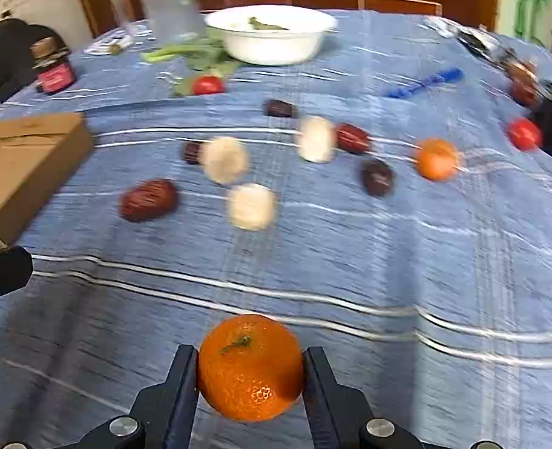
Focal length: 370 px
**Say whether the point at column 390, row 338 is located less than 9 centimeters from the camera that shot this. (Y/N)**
N

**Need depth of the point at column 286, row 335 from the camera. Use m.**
0.113 meters from the camera.

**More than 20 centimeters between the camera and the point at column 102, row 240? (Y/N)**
Y

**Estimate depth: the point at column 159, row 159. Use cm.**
30.4 centimeters from the camera.

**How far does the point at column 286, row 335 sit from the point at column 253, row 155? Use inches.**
Roughly 8.0 inches in a straight line.

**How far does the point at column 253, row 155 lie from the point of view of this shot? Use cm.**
The depth is 29.3 centimeters.

